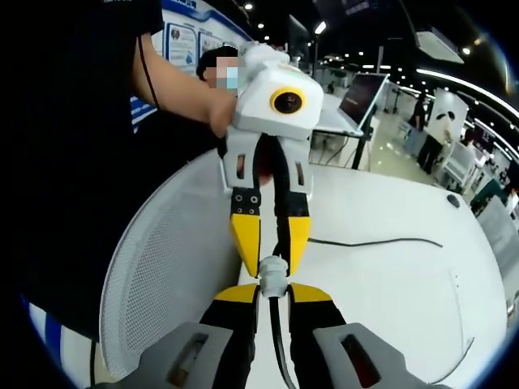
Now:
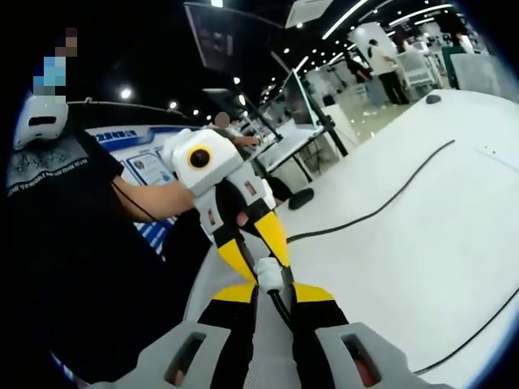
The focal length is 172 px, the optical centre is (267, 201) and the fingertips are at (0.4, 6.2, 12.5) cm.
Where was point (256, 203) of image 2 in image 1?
[299, 195]
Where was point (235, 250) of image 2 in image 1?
[255, 231]
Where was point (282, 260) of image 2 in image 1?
[293, 268]
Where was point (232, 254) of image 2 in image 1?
[246, 231]
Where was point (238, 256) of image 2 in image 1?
[253, 239]
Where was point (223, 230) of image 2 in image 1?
[248, 194]
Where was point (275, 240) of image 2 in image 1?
[298, 247]
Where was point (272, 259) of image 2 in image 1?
[285, 263]
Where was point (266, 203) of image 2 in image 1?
[307, 202]
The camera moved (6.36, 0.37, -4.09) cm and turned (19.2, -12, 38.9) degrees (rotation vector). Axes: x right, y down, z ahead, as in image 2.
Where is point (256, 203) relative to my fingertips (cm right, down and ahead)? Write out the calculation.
Match in image 1: (299, 195)
Lens distortion: small
Without the rotation = (299, 195) rotated by (-19.2, 12, -38.9) degrees = (345, 218)
Parallax in x = 345 - 256 = 89 px
Pixels from centre = 345 - 267 = 78 px
Depth = (focal length * move right - pixels from centre * move ahead) / parallax = (172 * 6.36 - 78 * (-4.09)) / 89 = (1093.92 - (-319.02)) / 89 = 1412.94 / 89 = 15.9 cm
Right of the camera = (x - centre x) * depth / focal length = (256 - 267) * 15.9 / 172 = -1.0 cm
Down from the camera = (y - centre y) * depth / focal length = (203 - 201) * 15.9 / 172 = 0.2 cm
Offset = (right, down, depth) - fingertips = (-1.0, 0.2, 15.9) - (0.4, 6.2, 12.5) = (-1.4, -6.0, 3.4) cm
Is that point where the fingertips would close? no
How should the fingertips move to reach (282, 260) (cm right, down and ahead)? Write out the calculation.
Match in image 1: (293, 268)
Lens distortion: small
Without the rotation = (293, 268) rotated by (-19.2, 12, -38.9) degrees = (409, 295)
Parallax in x = 409 - 282 = 127 px
Pixels from centre = 409 - 267 = 142 px
Depth = (focal length * move right - pixels from centre * move ahead) / parallax = (172 * 6.36 - 142 * (-4.09)) / 127 = (1093.92 - (-580.78)) / 127 = 1674.7 / 127 = 13.2 cm
Right of the camera ~ 1.2 cm
Down from the camera ~ 4.7 cm
Offset = (right, down, depth) - fingertips = (1.2, 4.7, 13.2) - (0.4, 6.2, 12.5) = (0.8, -1.5, 0.7) cm
Is that point where the fingertips would close? maybe
